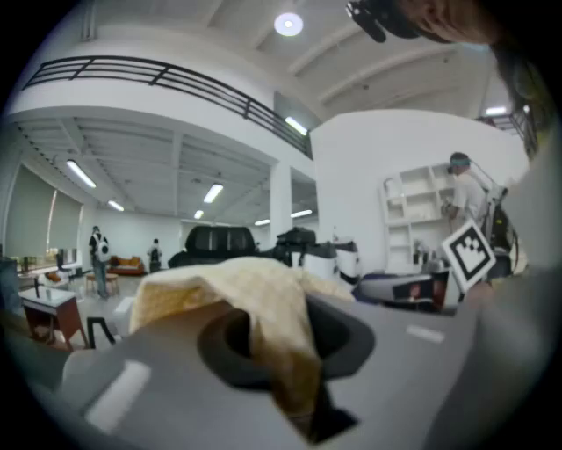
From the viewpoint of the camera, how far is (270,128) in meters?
2.10

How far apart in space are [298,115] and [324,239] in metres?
4.68

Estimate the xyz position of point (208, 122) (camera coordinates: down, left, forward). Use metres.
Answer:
(-1.205, 0.860, 1.197)

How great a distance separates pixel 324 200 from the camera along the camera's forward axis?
236.5 cm

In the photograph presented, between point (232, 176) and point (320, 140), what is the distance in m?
2.12

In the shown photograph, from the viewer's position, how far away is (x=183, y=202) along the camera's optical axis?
3.86 metres

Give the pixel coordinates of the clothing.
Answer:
(255,299)

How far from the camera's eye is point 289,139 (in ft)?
8.29

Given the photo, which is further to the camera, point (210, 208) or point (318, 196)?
point (210, 208)

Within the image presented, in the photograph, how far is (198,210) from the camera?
4530mm

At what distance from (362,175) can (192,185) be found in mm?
3715

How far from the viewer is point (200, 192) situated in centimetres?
338.9

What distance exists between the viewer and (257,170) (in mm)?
2635

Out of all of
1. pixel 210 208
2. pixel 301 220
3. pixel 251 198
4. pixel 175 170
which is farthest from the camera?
pixel 301 220

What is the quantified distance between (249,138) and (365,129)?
1983 mm

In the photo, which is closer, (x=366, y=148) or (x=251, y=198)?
(x=366, y=148)

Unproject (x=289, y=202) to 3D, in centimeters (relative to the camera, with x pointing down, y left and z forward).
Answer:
(-33.2, -10.8, 190.9)

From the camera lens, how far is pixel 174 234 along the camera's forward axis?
4.30 metres
